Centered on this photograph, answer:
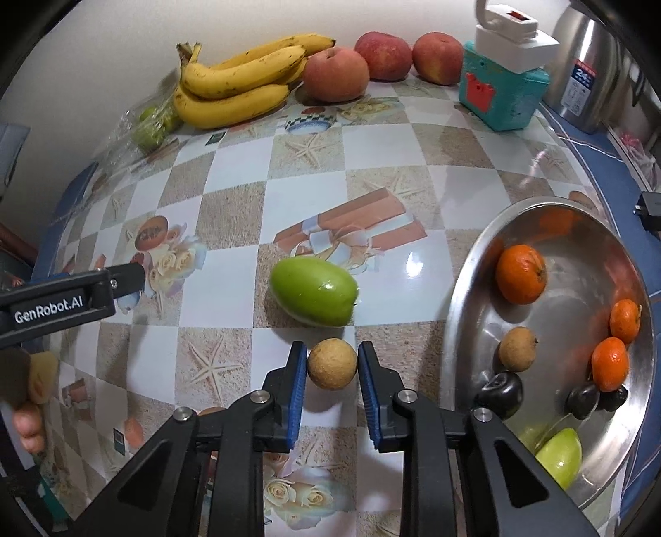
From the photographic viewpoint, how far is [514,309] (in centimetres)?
13.6

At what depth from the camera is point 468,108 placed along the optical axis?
8.06 inches

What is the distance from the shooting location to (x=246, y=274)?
0.174 m

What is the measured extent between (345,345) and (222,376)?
93 mm

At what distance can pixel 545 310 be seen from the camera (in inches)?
5.15

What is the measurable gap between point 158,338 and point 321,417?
14.4 cm

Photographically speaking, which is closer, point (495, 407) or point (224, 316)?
point (495, 407)

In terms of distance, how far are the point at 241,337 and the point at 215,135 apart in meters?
0.243

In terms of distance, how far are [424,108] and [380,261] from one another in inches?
7.57

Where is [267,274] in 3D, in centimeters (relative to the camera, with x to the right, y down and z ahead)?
(-4.3, -0.6, 17.1)

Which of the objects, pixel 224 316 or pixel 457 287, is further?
pixel 224 316

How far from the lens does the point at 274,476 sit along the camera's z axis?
4.94 inches

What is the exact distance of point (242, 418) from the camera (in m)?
0.067

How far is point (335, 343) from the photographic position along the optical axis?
4.71 inches

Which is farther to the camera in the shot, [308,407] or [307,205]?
[307,205]

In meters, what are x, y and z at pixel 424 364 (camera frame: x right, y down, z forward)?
(0.056, 0.048, 0.137)

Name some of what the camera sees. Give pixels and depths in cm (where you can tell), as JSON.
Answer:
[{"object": "teal box", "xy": [499, 95]}, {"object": "green fruit", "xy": [559, 457]}, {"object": "small round tan fruit", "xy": [332, 363], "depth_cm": 11.2}, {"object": "steel kettle", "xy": [586, 70]}, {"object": "steel bowl", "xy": [462, 297], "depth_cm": 11.4}]

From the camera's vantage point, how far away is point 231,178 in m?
0.207
